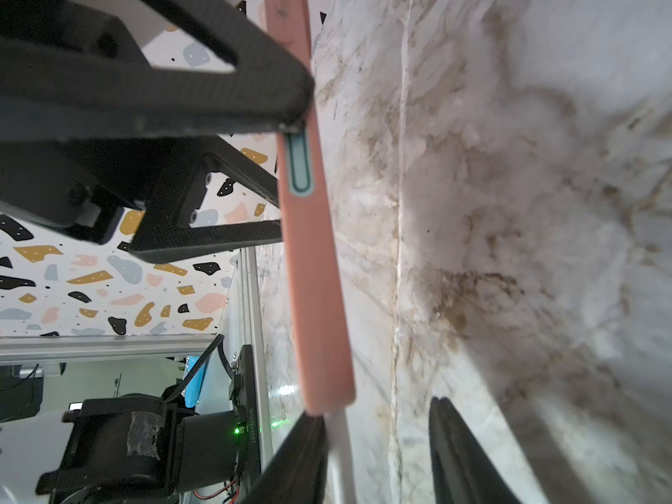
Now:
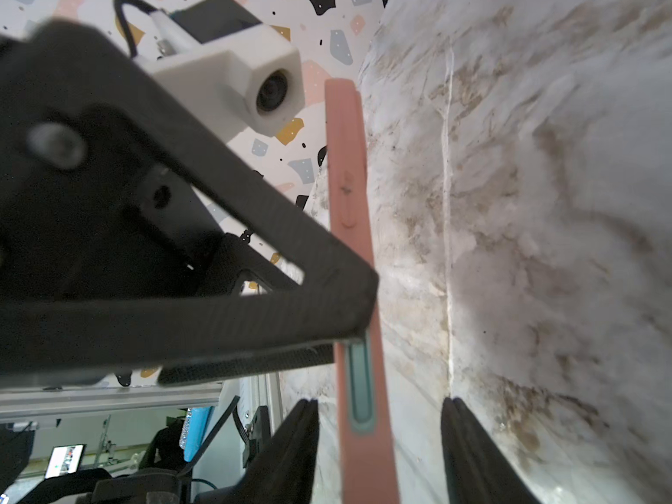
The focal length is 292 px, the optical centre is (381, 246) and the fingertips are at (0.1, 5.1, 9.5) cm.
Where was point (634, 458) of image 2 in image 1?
[542, 316]
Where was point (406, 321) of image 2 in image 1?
[364, 238]
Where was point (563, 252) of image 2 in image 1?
[499, 135]
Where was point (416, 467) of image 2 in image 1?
[366, 368]
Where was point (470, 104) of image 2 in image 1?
[429, 4]
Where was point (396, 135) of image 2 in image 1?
[363, 55]
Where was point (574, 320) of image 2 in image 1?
[503, 199]
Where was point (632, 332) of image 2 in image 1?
[551, 198]
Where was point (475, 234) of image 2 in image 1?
[425, 138]
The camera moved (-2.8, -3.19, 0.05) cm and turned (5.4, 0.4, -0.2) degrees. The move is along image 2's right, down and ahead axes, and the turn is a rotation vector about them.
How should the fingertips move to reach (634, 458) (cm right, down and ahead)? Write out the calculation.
Match in image 1: (542, 316)
Lens distortion: small
Without the rotation = (542, 316) rotated by (-5.4, -0.4, 0.2) degrees = (543, 346)
Disparity in y = 346 - 458 = -112 px
Pixels from centre = 346 - 246 = 100 px
Depth = (focal length * move down - pixels from centre * move ahead) / disparity = (292 * (-3.19) - 100 * 0.05) / (-112) = (-931.48 - 5) / (-112) = -936.48 / (-112) = 8.4 cm
Right of the camera ~ 7.3 cm
Down from the camera ~ 5.7 cm
From the fingertips = (right, down, depth) - fingertips = (7.3, 5.7, 8.4) - (0.1, 5.1, 9.5) = (7.2, 0.6, -1.1) cm
Between the fingers? no
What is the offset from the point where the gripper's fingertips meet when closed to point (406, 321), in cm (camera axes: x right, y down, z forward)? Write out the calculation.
Match in image 1: (364, 238)
Lens distortion: small, but non-square pixels can throw off triangulation
Estimated depth ~ 18.4 cm
Right of the camera ~ 1.6 cm
Down from the camera ~ 4.4 cm
From the fingertips = (right, down, depth) - fingertips = (1.6, 4.4, 18.4) - (0.1, 5.1, 9.5) = (1.5, -0.7, 8.9) cm
Between the fingers? no
